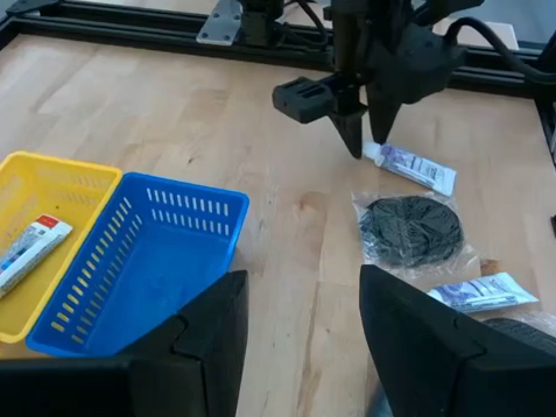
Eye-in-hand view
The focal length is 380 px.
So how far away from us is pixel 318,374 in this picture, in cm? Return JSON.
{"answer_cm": 27.9}
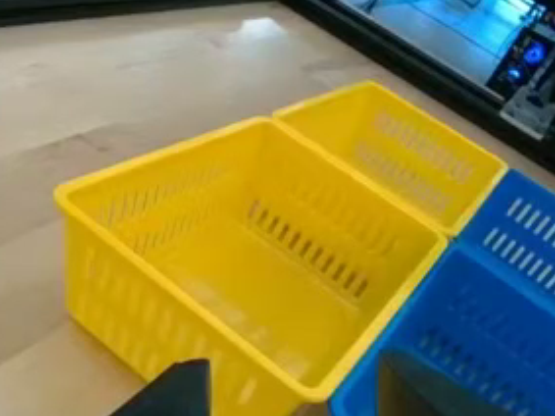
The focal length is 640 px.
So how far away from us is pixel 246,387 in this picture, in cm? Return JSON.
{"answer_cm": 19.7}
